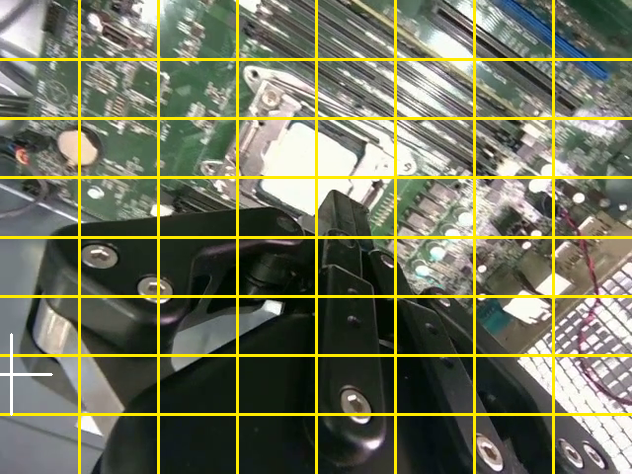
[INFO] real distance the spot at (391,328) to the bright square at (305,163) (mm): 126
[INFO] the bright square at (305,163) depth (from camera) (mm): 210
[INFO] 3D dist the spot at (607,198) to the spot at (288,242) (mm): 205
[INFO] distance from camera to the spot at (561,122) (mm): 206
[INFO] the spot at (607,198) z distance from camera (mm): 218
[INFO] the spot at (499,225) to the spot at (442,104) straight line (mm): 84
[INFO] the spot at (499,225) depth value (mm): 236
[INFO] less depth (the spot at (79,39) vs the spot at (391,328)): spot at (391,328)
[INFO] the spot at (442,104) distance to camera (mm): 201
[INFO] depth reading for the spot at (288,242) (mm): 109
